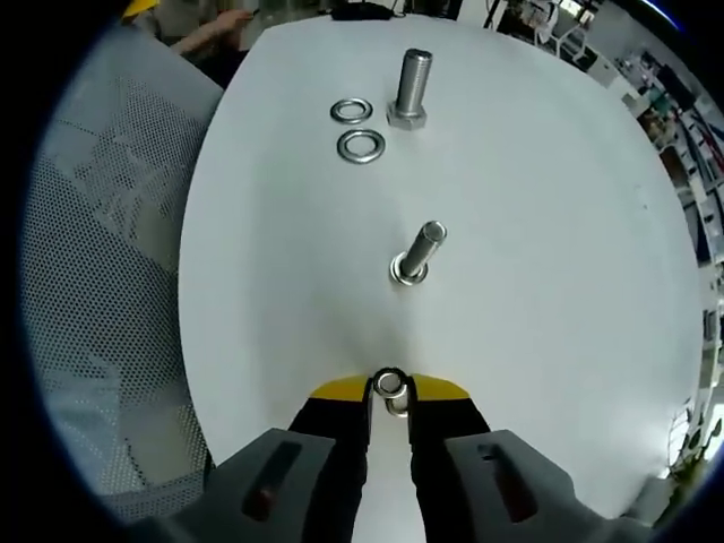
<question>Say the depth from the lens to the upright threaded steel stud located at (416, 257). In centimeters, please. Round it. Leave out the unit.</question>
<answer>11</answer>
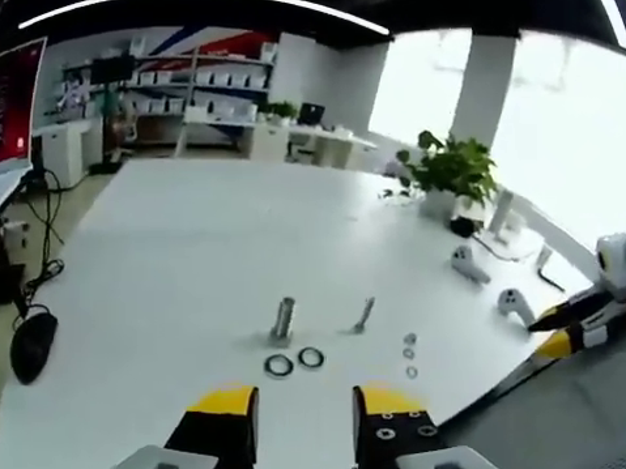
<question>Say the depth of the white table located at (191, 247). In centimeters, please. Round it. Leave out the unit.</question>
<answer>50</answer>
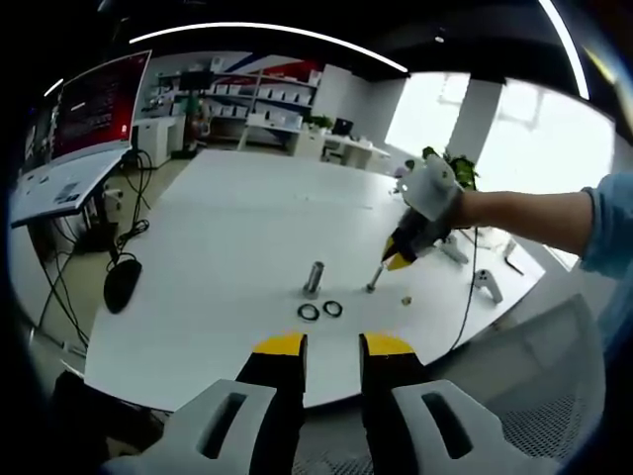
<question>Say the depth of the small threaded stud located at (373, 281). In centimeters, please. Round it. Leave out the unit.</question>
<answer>40</answer>
